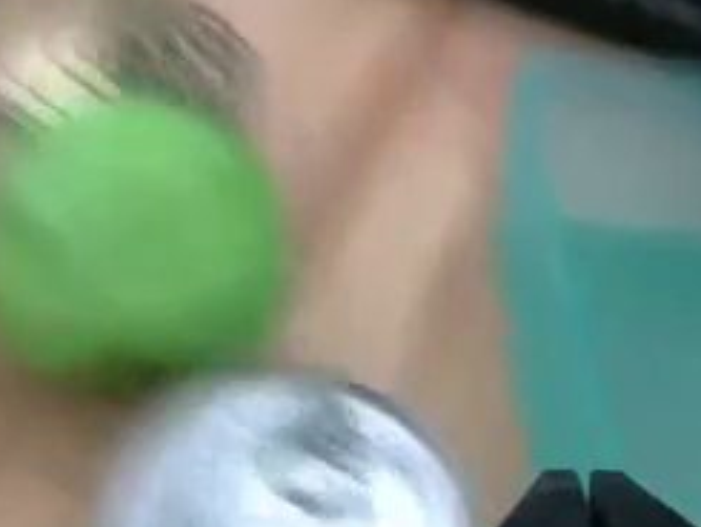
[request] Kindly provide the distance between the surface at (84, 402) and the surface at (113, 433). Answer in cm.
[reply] 1.4
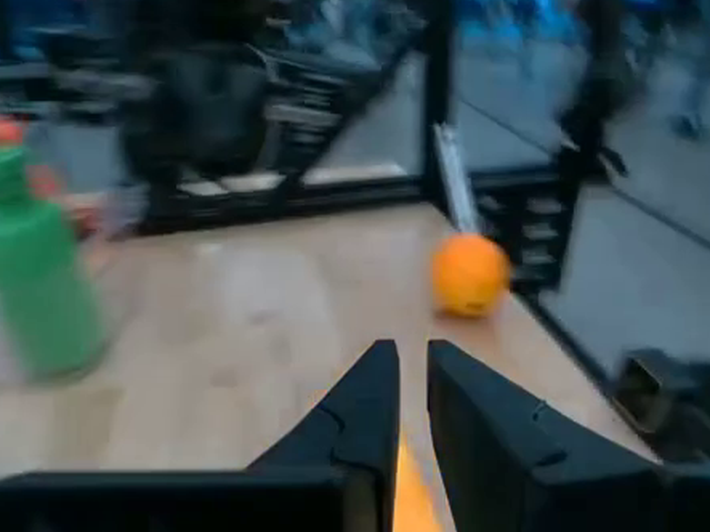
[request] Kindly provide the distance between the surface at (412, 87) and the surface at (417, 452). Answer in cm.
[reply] 50.8
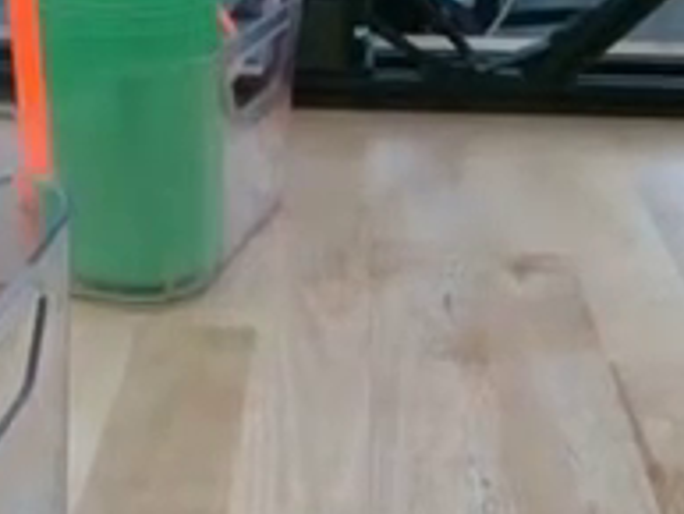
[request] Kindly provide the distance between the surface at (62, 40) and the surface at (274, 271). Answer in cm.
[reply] 14.8
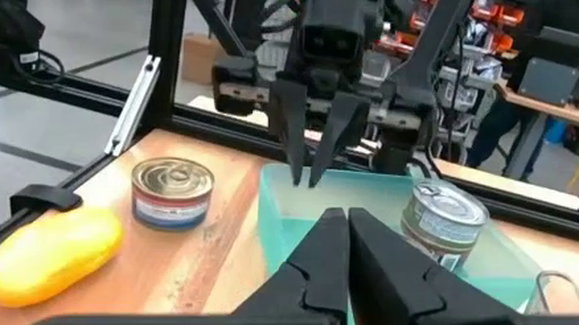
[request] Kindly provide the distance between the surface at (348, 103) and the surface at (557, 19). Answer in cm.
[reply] 206.5
